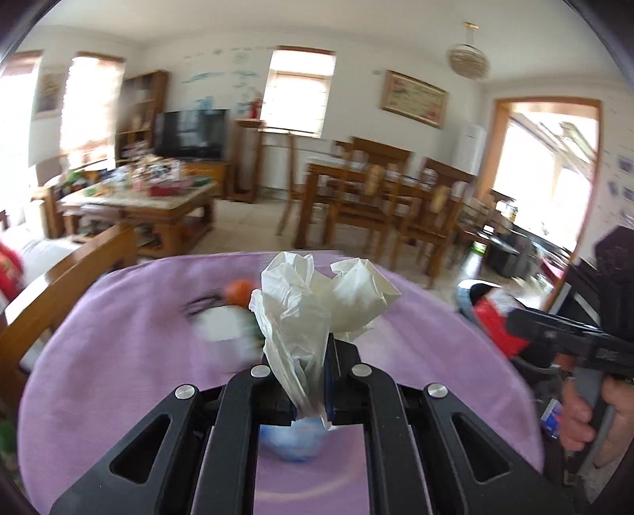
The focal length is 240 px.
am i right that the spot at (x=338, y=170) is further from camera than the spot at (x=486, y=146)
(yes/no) no
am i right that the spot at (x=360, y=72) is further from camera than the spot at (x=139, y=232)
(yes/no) yes
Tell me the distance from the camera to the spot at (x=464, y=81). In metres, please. 2.50
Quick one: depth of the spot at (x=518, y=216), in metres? 2.48
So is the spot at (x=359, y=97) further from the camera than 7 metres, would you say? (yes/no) no
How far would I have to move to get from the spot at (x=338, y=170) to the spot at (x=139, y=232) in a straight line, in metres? 1.65
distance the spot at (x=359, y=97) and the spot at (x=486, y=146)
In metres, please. 2.11
